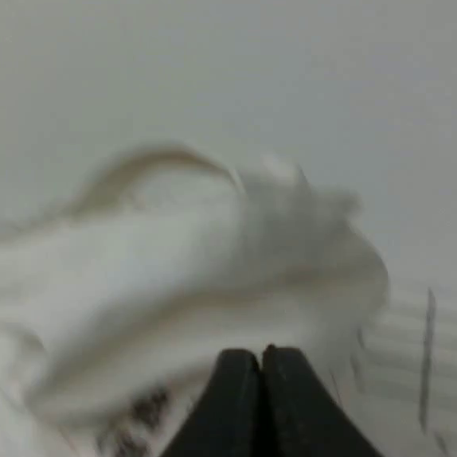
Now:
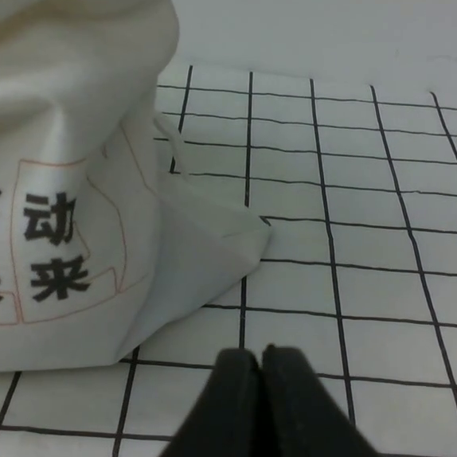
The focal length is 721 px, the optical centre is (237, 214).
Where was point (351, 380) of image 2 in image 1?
out of view
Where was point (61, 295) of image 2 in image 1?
out of view
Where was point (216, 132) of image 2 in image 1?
[397, 352]
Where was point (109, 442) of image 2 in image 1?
out of view
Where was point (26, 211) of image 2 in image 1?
hidden
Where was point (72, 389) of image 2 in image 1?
out of view
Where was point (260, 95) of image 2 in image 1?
[441, 320]
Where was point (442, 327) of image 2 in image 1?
out of view
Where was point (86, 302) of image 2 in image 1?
out of view
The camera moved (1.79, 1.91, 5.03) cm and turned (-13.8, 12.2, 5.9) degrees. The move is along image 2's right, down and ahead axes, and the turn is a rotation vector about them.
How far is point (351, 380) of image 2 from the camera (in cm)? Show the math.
Match in image 1: out of view, so can't triangulate
Depth ~ 32.2 cm
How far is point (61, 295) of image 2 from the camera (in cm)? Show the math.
Match in image 1: out of view, so can't triangulate
Depth ~ 25.2 cm
